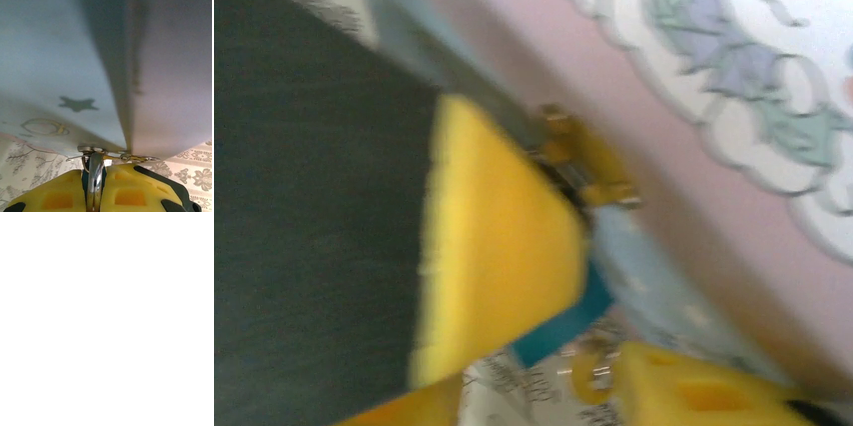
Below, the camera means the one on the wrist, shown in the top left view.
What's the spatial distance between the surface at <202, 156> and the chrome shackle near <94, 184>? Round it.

Approximately 26 inches

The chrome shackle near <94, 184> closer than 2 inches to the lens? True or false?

False

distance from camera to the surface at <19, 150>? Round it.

Approximately 5 inches

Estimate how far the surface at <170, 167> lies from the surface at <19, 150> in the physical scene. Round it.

Approximately 24 inches

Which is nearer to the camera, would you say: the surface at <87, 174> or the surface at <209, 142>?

The surface at <87, 174>

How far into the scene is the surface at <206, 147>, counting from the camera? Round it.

Approximately 25 inches

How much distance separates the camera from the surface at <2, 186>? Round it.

Approximately 4 inches

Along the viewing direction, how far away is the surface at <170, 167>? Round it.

Approximately 25 inches

